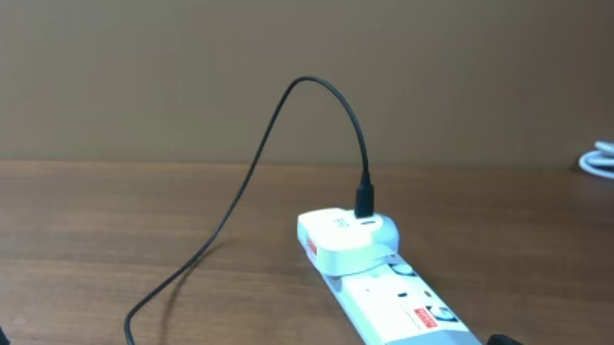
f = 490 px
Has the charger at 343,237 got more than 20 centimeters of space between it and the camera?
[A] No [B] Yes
B
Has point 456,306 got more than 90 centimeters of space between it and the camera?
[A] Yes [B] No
B
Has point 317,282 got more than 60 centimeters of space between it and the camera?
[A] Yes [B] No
B
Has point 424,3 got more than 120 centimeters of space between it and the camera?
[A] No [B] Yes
A
